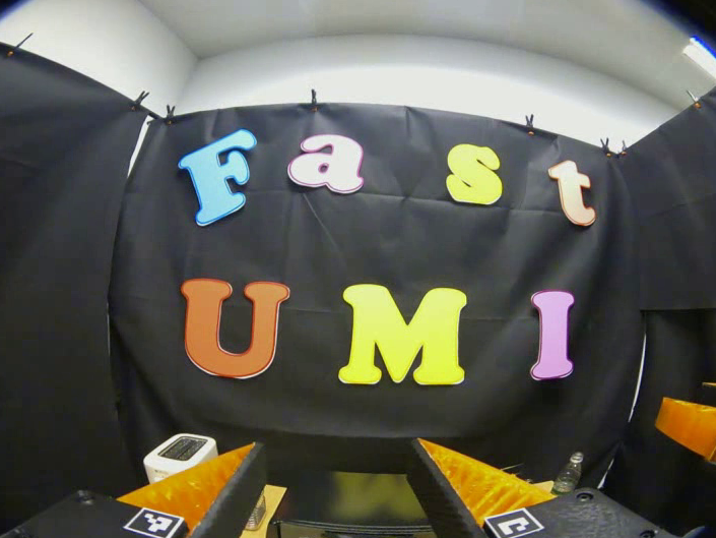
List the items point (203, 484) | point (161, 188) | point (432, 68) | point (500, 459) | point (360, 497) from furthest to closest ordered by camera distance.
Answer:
point (432, 68) > point (161, 188) > point (500, 459) > point (360, 497) > point (203, 484)

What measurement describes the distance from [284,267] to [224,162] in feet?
1.414

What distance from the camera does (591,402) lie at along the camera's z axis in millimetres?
708

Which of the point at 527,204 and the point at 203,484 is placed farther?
the point at 527,204

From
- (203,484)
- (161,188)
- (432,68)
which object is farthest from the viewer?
(432,68)

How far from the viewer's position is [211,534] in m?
0.056

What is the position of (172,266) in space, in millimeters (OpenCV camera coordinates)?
(-505, -19, 783)

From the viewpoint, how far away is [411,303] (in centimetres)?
79.7

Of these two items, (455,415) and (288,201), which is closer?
(455,415)

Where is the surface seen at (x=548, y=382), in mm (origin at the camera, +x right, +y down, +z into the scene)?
(539, 339, 737)

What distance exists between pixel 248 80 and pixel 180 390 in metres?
1.292

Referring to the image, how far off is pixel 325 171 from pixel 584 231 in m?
0.810

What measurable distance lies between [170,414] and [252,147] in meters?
0.899

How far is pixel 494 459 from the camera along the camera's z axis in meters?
0.689

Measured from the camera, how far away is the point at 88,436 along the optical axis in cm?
50.7

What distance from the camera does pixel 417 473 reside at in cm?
11.7

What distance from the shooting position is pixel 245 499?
9.1cm

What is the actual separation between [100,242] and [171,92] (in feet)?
2.832

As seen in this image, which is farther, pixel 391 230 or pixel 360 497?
pixel 391 230

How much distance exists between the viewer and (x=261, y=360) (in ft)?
2.410

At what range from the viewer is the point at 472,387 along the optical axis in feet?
2.403

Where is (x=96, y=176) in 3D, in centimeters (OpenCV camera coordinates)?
(-70.0, -31.9, 63.8)

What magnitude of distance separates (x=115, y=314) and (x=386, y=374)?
0.755 m
